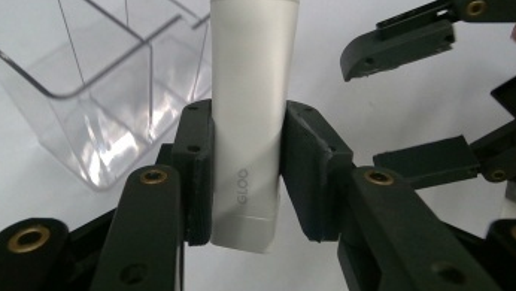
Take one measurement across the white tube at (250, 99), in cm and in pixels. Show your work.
True size ≈ 2.1 cm
Opposite edges: (212, 99), (285, 99)
Apparent size = 285 - 212 = 73 px
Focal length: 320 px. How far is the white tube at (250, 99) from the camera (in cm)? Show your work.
Distance from the camera = focal length · true size / apparent size = 320 · 2.1 / 73 = 9.2 cm
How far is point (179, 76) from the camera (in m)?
0.175
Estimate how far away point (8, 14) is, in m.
0.144
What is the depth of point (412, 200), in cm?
6.4
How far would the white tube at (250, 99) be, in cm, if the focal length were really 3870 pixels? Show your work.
Distance from the camera = focal length · true size / apparent size = 3870 · 2.1 / 73 = 111.3 cm
